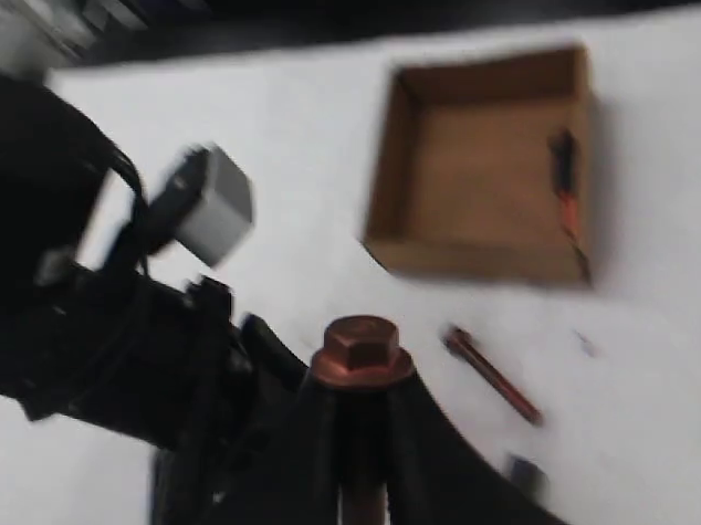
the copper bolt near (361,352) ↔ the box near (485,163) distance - 0.37 m
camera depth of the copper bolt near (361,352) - 0.10 m
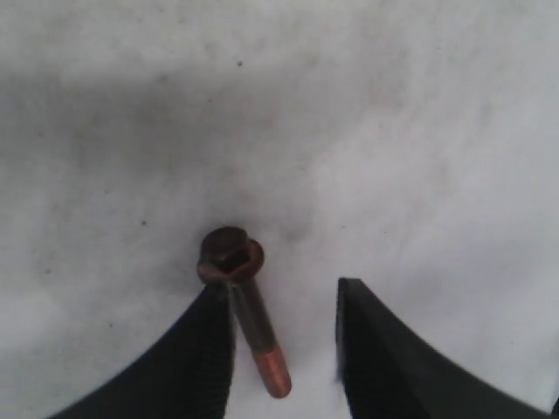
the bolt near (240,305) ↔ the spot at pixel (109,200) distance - 0.05 m
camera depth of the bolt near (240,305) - 0.13 m
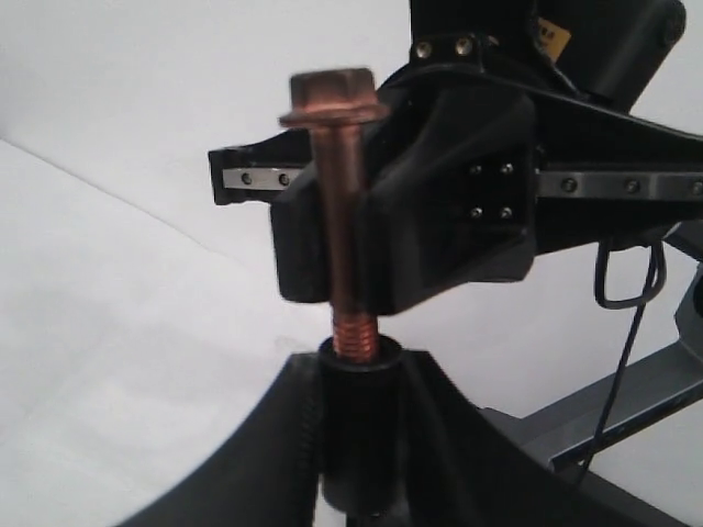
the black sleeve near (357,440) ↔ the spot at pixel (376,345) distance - 0.02 m
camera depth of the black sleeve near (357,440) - 0.10 m
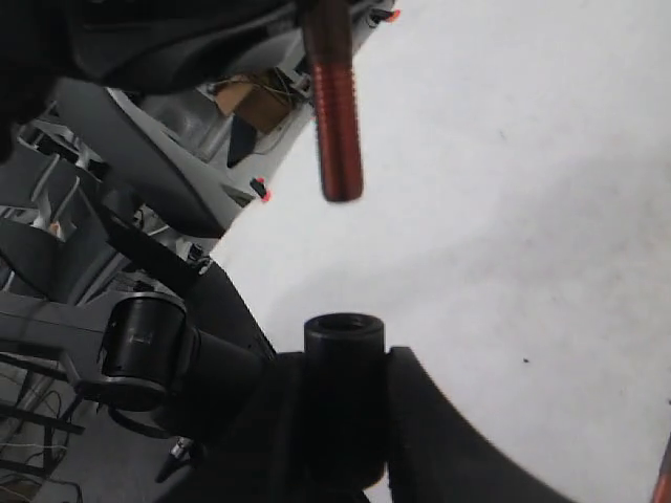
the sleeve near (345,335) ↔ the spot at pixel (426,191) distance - 0.43 m
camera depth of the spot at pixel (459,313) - 0.43 m
